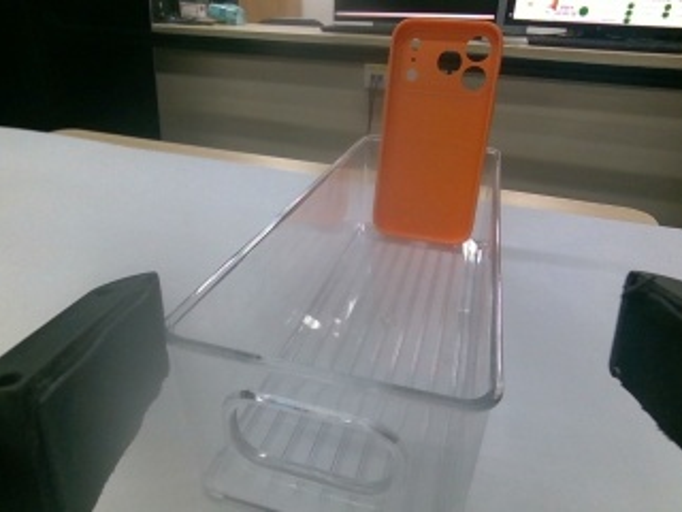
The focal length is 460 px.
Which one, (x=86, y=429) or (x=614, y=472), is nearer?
(x=86, y=429)

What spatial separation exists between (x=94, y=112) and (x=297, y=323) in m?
1.466

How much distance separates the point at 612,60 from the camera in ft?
3.147

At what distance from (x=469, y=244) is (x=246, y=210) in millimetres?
189

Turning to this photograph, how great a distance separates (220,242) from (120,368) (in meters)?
0.280

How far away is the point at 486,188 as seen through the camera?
1.107 ft

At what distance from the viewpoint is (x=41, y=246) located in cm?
33.5

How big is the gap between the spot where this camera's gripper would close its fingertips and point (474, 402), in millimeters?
40

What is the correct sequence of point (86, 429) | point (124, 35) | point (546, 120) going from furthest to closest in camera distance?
point (546, 120), point (124, 35), point (86, 429)

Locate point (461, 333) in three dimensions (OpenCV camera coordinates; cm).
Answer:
(6.7, 4.3, 25.7)

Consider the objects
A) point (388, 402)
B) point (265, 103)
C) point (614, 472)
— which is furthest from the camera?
point (265, 103)

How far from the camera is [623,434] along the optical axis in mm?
198

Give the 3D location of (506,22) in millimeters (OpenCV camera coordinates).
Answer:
(572, -807, 1583)

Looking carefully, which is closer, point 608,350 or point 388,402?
point 388,402

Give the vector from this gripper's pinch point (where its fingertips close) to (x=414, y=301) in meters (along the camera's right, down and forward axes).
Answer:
(0.035, 0.022, 0.172)

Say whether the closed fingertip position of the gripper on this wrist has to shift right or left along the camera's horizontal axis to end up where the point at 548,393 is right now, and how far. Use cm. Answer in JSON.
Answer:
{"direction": "right", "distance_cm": 8.9}

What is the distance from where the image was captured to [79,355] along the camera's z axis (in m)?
0.065

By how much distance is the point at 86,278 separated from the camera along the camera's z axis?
0.300 meters

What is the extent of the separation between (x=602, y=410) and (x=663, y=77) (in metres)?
1.026

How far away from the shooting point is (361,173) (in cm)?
34.7

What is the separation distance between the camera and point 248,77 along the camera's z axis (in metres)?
1.591

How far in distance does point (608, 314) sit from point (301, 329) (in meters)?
0.184

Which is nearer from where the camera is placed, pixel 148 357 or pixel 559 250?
pixel 148 357

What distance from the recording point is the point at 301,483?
160 mm

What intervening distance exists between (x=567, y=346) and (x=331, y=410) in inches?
6.92

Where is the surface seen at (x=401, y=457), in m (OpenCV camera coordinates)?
(0.018, 0.058, 0.133)

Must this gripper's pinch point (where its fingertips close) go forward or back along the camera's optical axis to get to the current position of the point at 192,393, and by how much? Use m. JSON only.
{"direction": "forward", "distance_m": 0.035}
